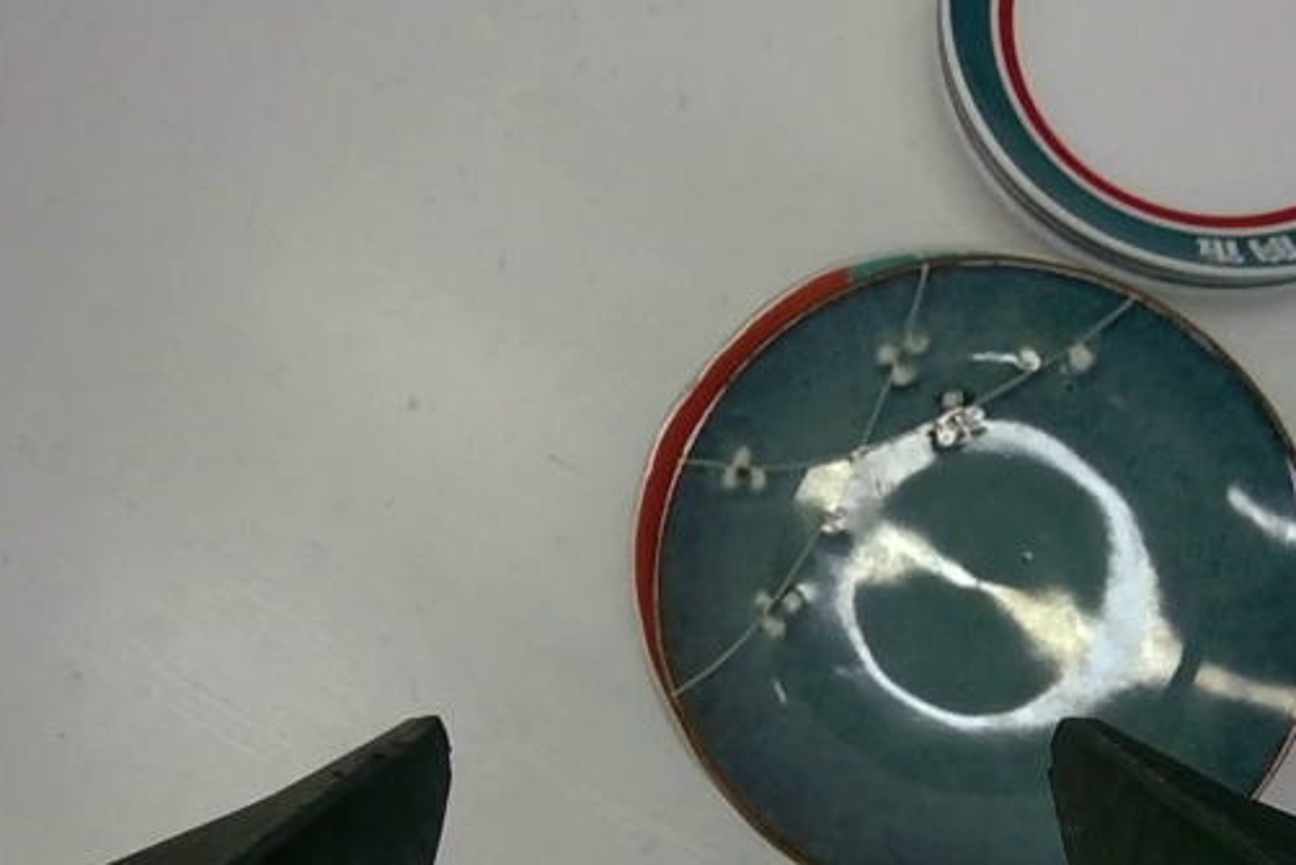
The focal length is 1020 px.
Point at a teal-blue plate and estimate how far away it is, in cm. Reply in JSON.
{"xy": [972, 502], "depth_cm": 34.5}
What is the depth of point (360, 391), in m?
0.388
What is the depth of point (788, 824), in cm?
32.3
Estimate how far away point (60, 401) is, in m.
0.396
